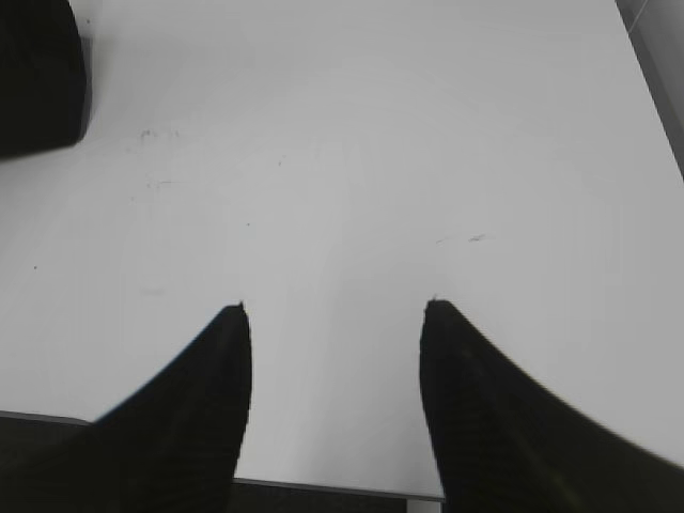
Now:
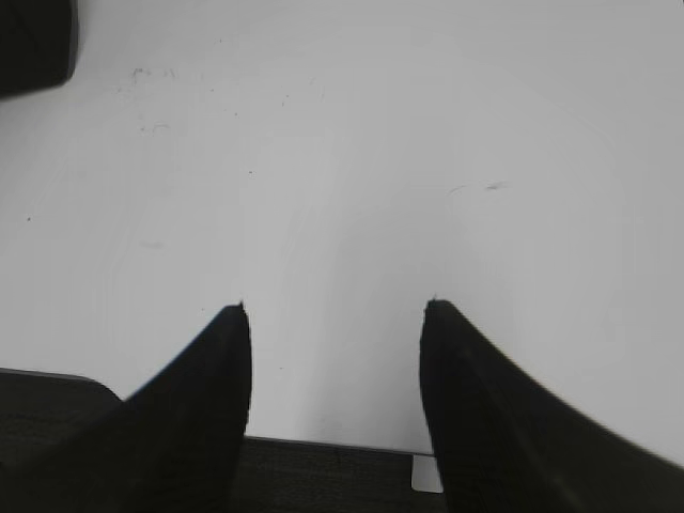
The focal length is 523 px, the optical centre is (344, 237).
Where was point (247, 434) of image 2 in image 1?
[242, 478]
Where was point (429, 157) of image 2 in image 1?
[417, 211]
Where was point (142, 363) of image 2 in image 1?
hidden
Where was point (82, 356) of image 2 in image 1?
[81, 400]
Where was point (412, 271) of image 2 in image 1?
[403, 317]
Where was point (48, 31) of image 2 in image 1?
[65, 96]
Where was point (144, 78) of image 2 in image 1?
[152, 139]
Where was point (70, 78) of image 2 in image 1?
[81, 139]
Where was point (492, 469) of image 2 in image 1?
on the gripper
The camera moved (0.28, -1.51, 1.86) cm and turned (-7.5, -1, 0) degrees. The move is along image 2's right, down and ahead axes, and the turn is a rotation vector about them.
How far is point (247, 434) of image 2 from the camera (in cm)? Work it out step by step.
In image 1: (242, 478)
Lens distortion: small
Corrected for the turn = (242, 478) rotated by (7.5, 1, 0) degrees = (256, 399)
Shift in y = 399 - 434 = -35 px
Pixels from centre = 399 - 237 = 162 px
Depth = (focal length * move down - pixels from centre * move ahead) / shift = (523 * (-1.51) - 162 * 1.86) / (-35) = (-789.73 - 301.32) / (-35) = -1091.05 / (-35) = 31.2 cm
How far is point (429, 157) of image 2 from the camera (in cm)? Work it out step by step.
In image 1: (417, 211)
Lens distortion: small
Corrected for the turn = (417, 211) rotated by (7.5, 1, 0) degrees = (428, 141)
Shift in y = 141 - 157 = -16 px
Pixels from centre = 141 - 237 = -96 px
Depth = (focal length * move down - pixels from centre * move ahead) / shift = (523 * (-1.51) - (-96) * 1.86) / (-16) = (-789.73 - (-178.56)) / (-16) = -611.17 / (-16) = 38.2 cm
